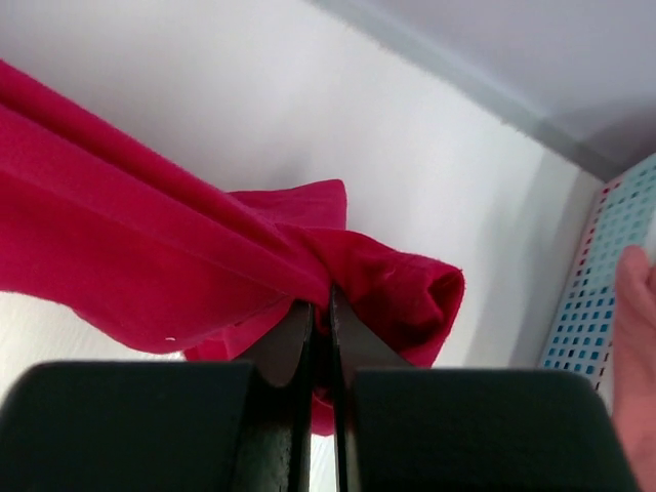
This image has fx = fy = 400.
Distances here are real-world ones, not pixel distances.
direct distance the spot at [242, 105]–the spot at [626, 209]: 31.2 centimetres.
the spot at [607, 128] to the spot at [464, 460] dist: 43.6 centimetres.
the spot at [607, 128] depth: 36.6 centimetres.
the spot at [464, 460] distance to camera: 2.9 centimetres.
